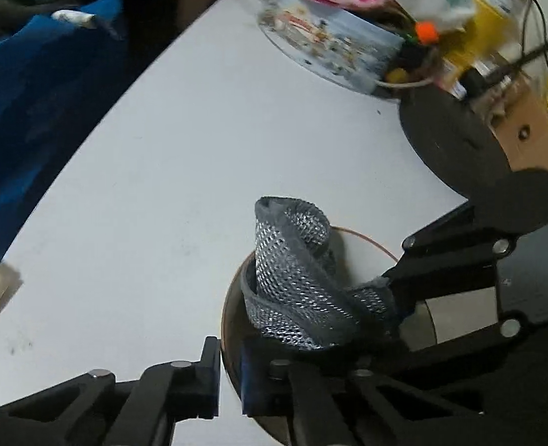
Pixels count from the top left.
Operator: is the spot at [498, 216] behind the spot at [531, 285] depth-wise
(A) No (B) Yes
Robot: B
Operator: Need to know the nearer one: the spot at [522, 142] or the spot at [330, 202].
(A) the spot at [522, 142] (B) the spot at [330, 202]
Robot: B
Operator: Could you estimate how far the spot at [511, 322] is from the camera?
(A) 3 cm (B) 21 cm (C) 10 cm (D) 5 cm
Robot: C
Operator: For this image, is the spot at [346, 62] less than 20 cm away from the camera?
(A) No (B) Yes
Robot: A
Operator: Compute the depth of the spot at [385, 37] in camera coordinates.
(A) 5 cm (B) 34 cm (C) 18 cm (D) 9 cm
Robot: B
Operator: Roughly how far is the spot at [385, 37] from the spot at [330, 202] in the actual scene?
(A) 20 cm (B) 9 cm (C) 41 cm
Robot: A
